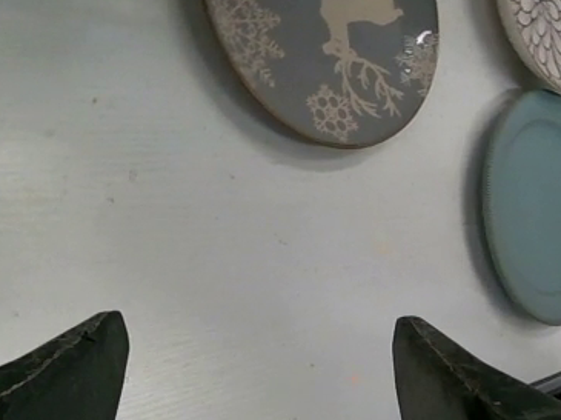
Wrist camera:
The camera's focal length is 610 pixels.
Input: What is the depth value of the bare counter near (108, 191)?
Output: 33.8 centimetres
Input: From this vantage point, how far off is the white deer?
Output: 46.2 centimetres
